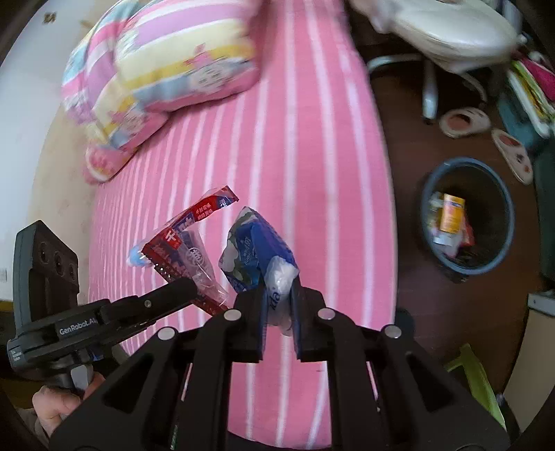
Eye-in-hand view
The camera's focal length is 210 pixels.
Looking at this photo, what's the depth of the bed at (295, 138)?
~0.349 meters
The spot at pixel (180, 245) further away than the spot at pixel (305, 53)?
no
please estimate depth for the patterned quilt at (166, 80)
~0.355 meters
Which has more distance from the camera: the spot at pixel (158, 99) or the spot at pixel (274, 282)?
the spot at pixel (158, 99)
